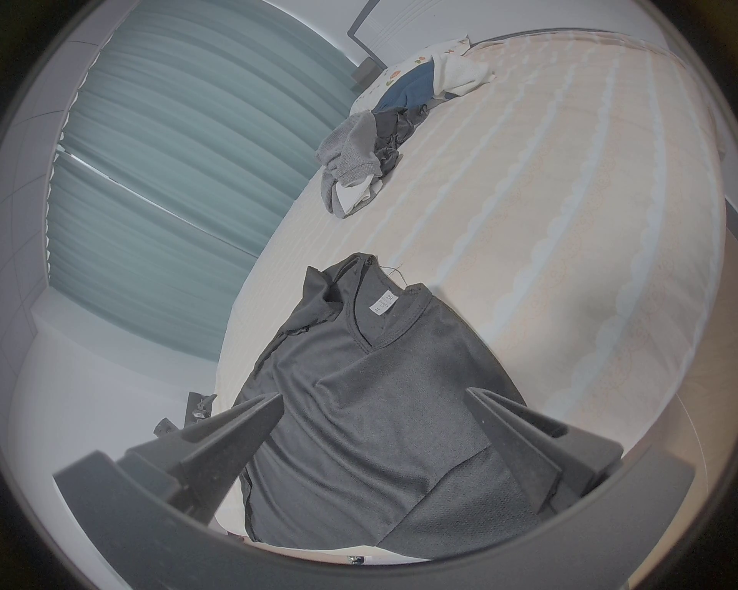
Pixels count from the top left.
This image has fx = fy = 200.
Q: distance between the surface at (318,468) and the surface at (543,216)?
37.0 centimeters

What is the distance between the camera and the surface at (318,468)?
19.9 centimeters

distance from camera to the surface at (483,423)?
7.1 centimeters

Is the surface at (543,216) located more distant from the camera compared to the surface at (529,385)? Answer yes or no.
yes

Which lies at a shorter distance from the camera: the surface at (466,153) or the surface at (343,422)?
the surface at (343,422)

Estimate, in the real 3D scene, the distance from the surface at (466,153) to the surface at (343,230).
26.8 centimeters

For this image, is the surface at (343,230) less than 60 centimeters away from the camera? Answer yes or no.
yes

